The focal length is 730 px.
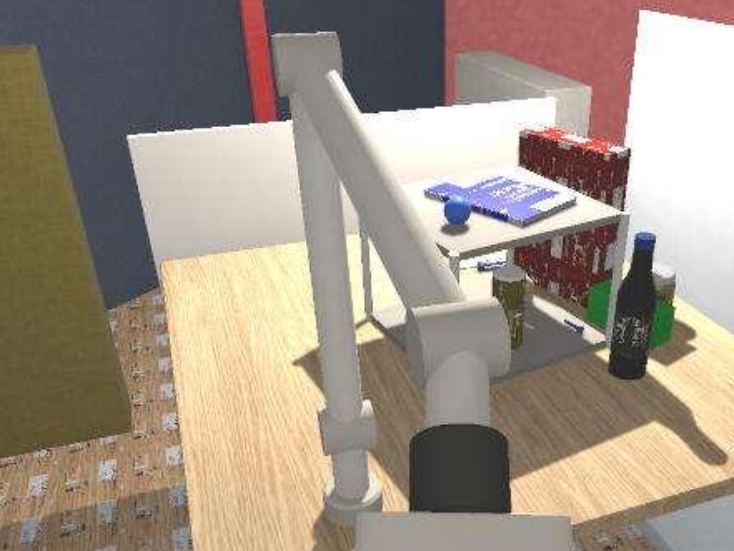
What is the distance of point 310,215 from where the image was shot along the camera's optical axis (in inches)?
29.94

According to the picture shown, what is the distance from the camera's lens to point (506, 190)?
1.19 m

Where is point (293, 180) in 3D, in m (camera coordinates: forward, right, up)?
(1.642, -0.155, 0.203)

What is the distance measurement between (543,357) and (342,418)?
468 millimetres

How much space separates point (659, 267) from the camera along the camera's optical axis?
1.26 metres

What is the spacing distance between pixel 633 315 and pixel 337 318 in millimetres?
511

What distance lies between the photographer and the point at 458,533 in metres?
0.40

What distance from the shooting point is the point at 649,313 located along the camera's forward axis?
1.06 metres

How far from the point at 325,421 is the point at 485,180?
0.59 meters

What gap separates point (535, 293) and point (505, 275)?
0.26 meters

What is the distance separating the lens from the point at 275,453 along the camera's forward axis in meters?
1.01

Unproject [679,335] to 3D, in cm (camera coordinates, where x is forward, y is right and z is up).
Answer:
(122.6, 54.3, -10.2)

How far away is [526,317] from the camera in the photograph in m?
1.29

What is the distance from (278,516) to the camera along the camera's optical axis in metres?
0.89

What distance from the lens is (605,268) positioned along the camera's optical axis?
1.30 metres

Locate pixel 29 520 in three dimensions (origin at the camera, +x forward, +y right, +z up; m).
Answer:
(2.242, -0.996, -0.728)

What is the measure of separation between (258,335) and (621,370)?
62.1 cm
